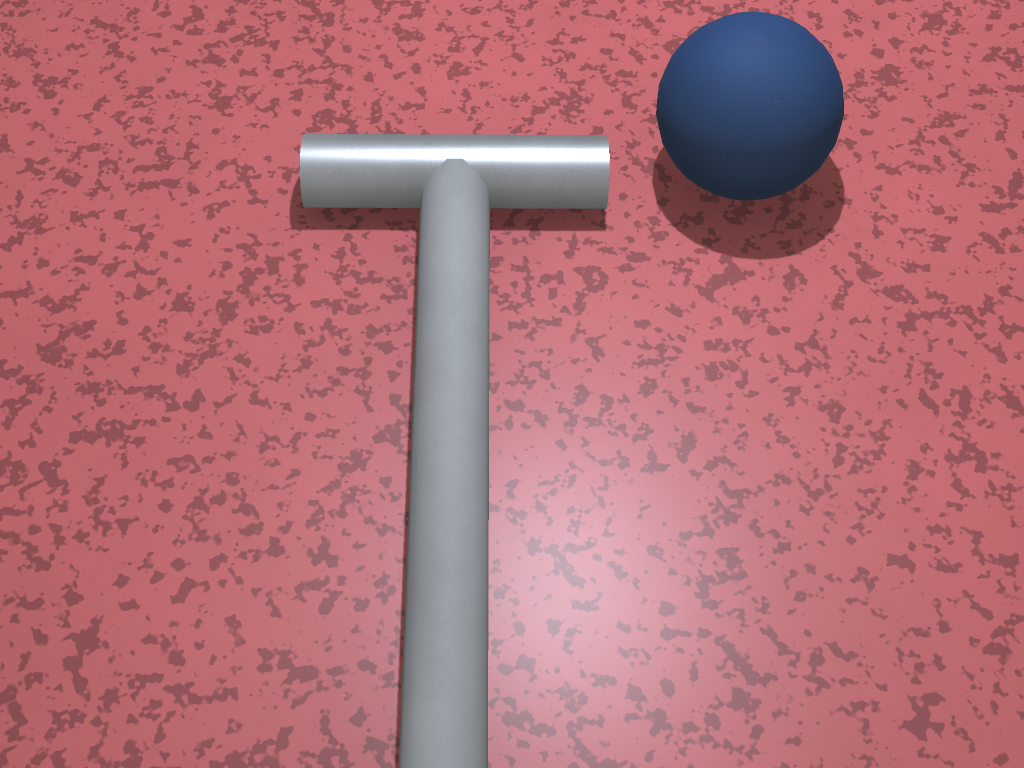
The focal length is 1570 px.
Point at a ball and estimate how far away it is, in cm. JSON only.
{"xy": [750, 106], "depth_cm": 53.2}
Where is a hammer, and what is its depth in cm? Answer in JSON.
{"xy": [450, 388], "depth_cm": 50.1}
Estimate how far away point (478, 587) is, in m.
0.47
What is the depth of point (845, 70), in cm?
62.4
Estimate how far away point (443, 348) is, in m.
0.51
